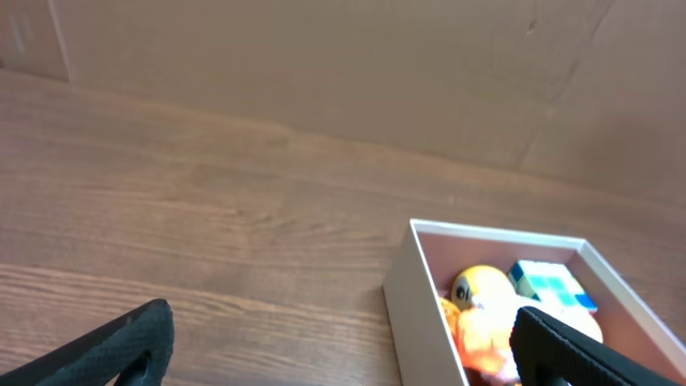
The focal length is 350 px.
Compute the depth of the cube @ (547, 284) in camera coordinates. 33.5 centimetres
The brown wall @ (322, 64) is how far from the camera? 56.1 centimetres
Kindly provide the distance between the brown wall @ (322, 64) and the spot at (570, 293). 45.7 centimetres
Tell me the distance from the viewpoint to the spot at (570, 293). 33.2 centimetres
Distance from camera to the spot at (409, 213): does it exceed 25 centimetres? yes
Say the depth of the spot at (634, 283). 46.2 centimetres
